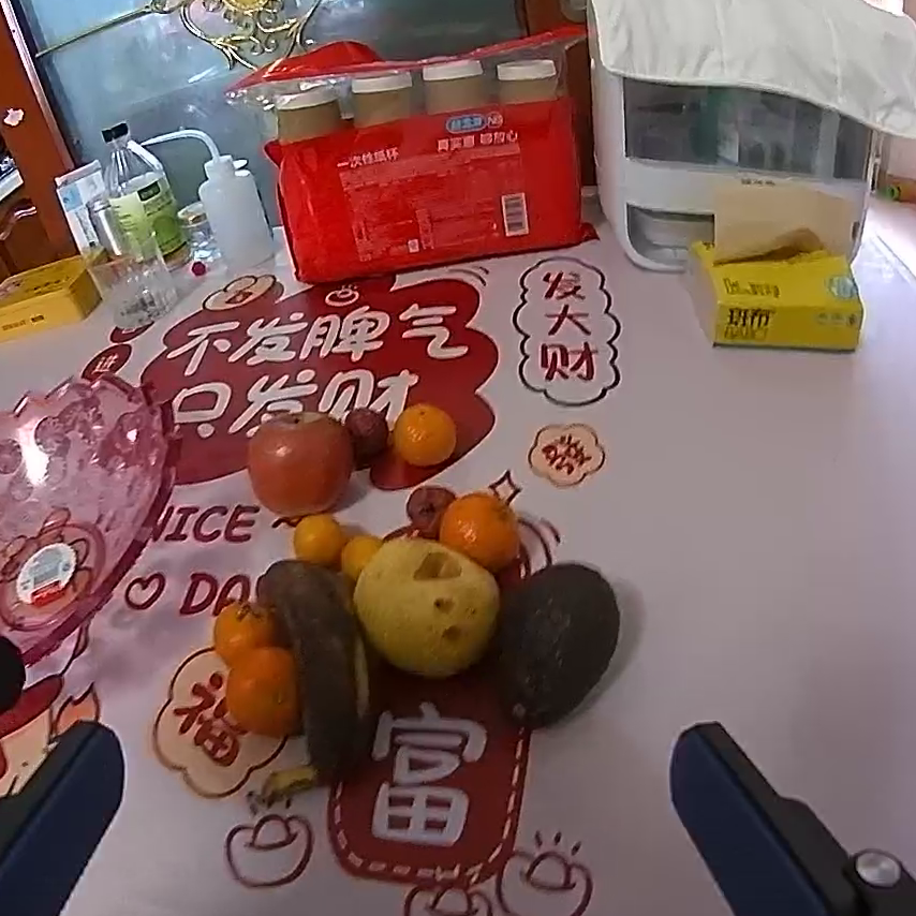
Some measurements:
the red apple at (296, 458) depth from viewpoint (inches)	15.3
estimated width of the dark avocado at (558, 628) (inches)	2.2
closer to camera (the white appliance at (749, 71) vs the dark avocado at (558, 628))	dark avocado
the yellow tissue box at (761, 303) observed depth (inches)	16.5
